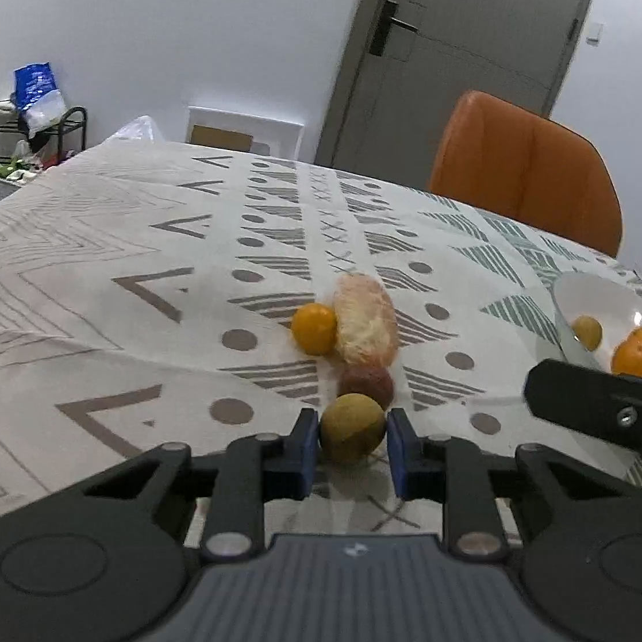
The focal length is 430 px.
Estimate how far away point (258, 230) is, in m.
0.297
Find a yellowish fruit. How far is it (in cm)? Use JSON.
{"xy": [587, 324], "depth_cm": 27.7}
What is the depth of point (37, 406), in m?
0.133
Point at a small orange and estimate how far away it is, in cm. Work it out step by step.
Pixel: (312, 329)
Endpoints: (313, 303), (313, 355)
Size in pixels = 355 - 303 = 52 px
Actual size ≈ 2.5 cm
Depth = focal length · actual size / size in pixels = 430 · 2.5 / 52 = 20.7 cm
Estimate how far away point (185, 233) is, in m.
0.266
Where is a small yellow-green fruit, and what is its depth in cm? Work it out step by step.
Pixel: (354, 420)
Endpoints: (352, 393), (352, 464)
Size in pixels = 464 - 393 = 71 px
Actual size ≈ 2.6 cm
Depth = focal length · actual size / size in pixels = 430 · 2.6 / 71 = 15.7 cm
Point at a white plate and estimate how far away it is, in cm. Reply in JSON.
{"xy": [616, 306], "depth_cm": 32.4}
